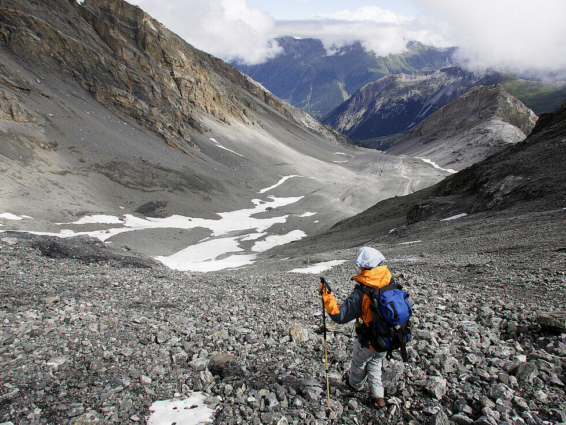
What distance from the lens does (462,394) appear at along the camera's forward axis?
423 centimetres

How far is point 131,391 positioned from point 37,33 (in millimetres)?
88852

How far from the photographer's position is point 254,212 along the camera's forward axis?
60.3 meters

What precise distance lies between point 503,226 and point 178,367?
1777 centimetres

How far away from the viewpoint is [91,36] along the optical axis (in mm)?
76490

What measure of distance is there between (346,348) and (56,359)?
17.4 feet

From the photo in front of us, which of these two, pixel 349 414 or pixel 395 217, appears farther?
pixel 395 217

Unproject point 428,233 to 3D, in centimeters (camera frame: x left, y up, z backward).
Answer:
(-997, -143, -2022)

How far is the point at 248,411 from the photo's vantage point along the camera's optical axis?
14.2 ft

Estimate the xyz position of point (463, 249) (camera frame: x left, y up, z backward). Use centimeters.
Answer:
(-871, -176, -1421)

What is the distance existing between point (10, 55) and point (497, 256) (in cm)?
8595

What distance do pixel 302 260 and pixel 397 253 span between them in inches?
250

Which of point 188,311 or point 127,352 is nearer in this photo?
point 127,352

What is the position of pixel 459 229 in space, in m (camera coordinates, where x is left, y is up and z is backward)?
(-11.19, -1.08, -18.75)

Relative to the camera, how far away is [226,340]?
6622 mm

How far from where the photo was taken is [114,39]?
80.2 metres

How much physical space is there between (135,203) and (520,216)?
50.7m

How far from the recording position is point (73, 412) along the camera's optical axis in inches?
167

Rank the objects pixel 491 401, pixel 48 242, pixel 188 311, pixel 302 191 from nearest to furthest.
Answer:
1. pixel 491 401
2. pixel 188 311
3. pixel 48 242
4. pixel 302 191

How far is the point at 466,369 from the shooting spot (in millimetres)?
4708

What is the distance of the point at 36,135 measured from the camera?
50995 millimetres

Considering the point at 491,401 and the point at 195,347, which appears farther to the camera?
the point at 195,347

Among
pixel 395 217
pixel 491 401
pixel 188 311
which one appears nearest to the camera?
pixel 491 401
